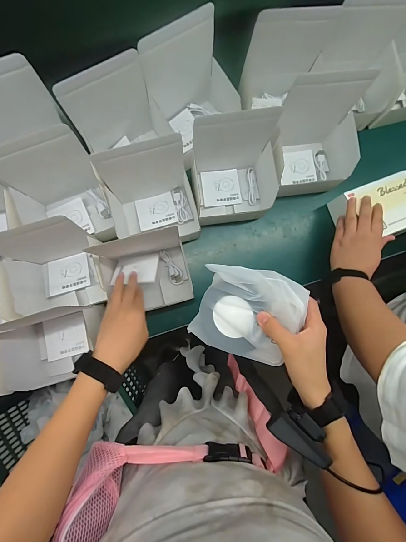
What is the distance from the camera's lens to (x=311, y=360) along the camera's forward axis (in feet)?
1.09

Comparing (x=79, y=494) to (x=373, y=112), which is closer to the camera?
(x=79, y=494)

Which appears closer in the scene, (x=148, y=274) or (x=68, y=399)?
(x=68, y=399)

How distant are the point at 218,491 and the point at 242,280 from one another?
23.4 cm

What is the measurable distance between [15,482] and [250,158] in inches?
24.44

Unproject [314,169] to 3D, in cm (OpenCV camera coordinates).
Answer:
(24.8, -22.6, 59.8)

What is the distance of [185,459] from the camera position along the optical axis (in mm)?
341

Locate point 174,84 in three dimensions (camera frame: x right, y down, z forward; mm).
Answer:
(-53, -350, 506)

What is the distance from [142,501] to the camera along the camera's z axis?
0.977 feet

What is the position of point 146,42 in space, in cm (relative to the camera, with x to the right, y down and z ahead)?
(-8.7, -35.4, 41.8)

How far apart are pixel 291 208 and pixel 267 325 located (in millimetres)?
365

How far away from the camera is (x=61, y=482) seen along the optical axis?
0.30 metres

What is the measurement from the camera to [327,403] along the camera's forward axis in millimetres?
318

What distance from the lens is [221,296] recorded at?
38.2cm

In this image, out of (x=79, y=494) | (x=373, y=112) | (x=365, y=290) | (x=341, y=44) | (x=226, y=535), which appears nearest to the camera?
(x=226, y=535)

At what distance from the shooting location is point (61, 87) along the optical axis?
40.6cm

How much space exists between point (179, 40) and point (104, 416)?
124.8 cm

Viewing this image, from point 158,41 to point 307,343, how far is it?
50.1cm

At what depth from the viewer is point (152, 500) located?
291mm

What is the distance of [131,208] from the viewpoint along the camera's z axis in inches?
23.05

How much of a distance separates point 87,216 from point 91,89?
228 millimetres

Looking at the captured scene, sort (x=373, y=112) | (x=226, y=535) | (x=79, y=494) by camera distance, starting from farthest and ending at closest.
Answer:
(x=373, y=112) → (x=79, y=494) → (x=226, y=535)
